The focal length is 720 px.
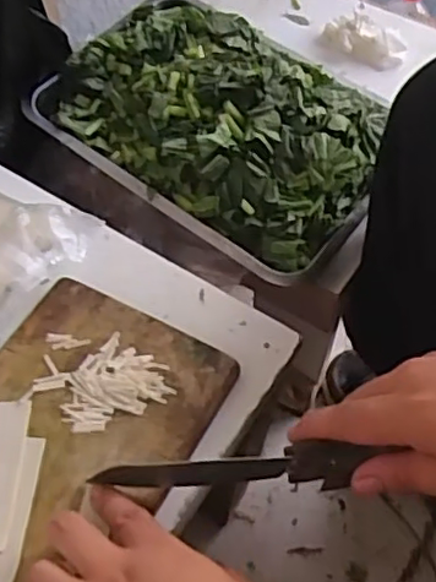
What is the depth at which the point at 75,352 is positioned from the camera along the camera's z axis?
1.671 ft

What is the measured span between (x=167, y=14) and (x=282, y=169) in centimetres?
23.2

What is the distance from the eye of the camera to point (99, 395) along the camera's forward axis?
0.488 m

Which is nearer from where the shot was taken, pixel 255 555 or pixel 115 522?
pixel 115 522

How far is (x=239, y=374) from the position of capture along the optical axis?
51.3 cm

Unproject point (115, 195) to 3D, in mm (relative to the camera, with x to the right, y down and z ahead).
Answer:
(-97, -91, 681)

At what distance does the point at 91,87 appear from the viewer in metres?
0.701

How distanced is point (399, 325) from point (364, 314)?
0.123 feet

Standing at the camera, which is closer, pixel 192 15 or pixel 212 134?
pixel 212 134

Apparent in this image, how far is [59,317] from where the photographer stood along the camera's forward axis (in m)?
0.524

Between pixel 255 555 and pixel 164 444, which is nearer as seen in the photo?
pixel 164 444

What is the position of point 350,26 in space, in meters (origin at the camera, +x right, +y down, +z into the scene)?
(0.152, -0.303, 0.819)

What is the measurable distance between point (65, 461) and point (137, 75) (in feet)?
1.288

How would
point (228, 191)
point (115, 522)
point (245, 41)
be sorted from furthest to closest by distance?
point (245, 41) > point (228, 191) > point (115, 522)

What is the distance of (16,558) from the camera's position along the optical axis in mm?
431

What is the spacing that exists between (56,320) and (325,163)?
282 millimetres

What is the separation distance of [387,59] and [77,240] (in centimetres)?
46.4

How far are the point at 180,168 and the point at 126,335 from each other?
19.9cm

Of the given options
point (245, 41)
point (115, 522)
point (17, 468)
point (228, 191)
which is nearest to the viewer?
point (115, 522)

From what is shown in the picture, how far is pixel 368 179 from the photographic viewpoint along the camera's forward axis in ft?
2.221

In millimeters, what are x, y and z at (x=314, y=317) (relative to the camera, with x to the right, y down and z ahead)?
(95, 26, 722)

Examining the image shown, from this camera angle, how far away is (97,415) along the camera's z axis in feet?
1.578

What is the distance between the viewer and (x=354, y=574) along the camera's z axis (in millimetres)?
775
